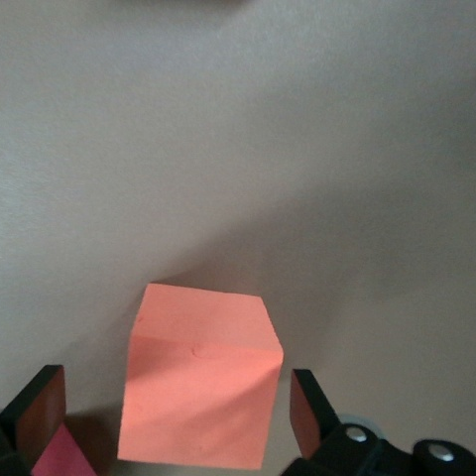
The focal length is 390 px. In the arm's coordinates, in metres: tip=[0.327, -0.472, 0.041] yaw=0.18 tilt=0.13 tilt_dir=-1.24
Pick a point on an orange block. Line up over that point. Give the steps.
Orange block: at (199, 388)
Going straight down, the gripper lands at: (178, 387)
Gap right in the picture ≈ 0.008 m
Gap up in the picture ≈ 0.008 m
Picture right, in the arm's axes = (cos(yaw), sin(yaw)) = (cos(0.18), sin(0.18)) = (0.984, 0.179)
Picture up, in the arm's axes = (-sin(yaw), cos(yaw)) = (-0.179, 0.984)
Move = gap right × picture right + gap up × picture up = 0.008 × (0.984, 0.179) + 0.008 × (-0.179, 0.984) = (0.006, 0.009) m
New position = tip + move = (0.327, -0.472) + (0.006, 0.009) = (0.333, -0.463) m
Length of the move = √(0.006² + 0.009²) = 0.011 m
Lined up already (within 0.02 m)? 0.011 < 0.02, so yes
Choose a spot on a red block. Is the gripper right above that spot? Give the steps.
Red block: at (60, 457)
Going straight down, the gripper lands at: (178, 387)
Gap right in the picture ≈ -0.068 m
Gap up in the picture ≈ -0.063 m
Picture right, in the arm's axes = (cos(yaw), sin(yaw)) = (cos(0.18), sin(0.18)) = (0.984, 0.179)
Picture up, in the arm's axes = (-sin(yaw), cos(yaw)) = (-0.179, 0.984)
Move = gap right × picture right + gap up × picture up = -0.068 × (0.984, 0.179) + (-0.063) × (-0.179, 0.984) = (-0.056, -0.074) m
New position = tip + move = (0.327, -0.472) + (-0.056, -0.074) = (0.271, -0.546) m
Length of the move = √((-0.056)² + (-0.074)²) = 0.093 m
Lined up (within 0.02 m)? 0.093 ≥ 0.02, so no
